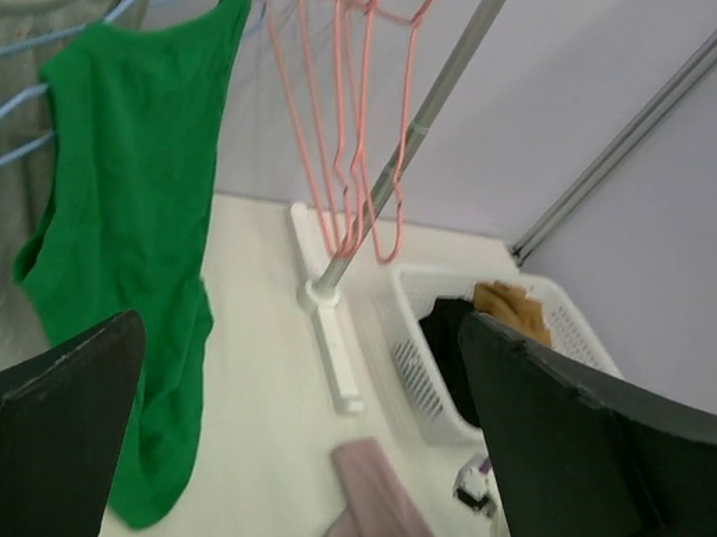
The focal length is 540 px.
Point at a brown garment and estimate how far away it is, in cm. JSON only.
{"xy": [508, 303], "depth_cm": 77.4}
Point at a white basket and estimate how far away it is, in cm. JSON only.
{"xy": [418, 284], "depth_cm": 78.6}
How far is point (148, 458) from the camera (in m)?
0.529
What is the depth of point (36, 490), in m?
0.089
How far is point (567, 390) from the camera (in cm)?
9.0
